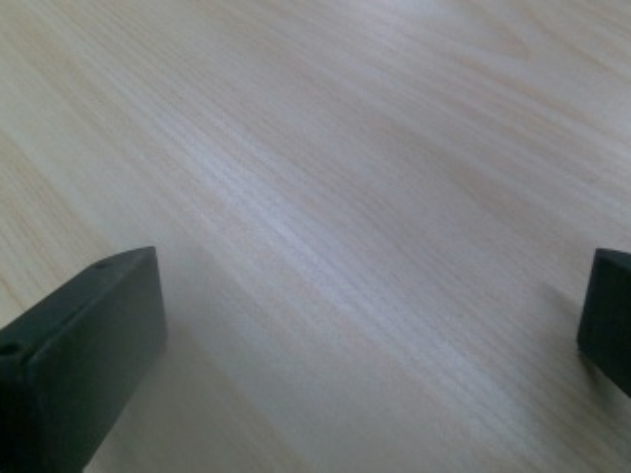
The segment joining the bare wooden table @ (x=389, y=168) and the point at (x=83, y=42) has a length of 102 mm.
In this image, the depth of the bare wooden table @ (x=389, y=168) is roughly 109 mm.
The straight-line distance between the point at (x=584, y=30) and the point at (x=369, y=371) is 127 mm.
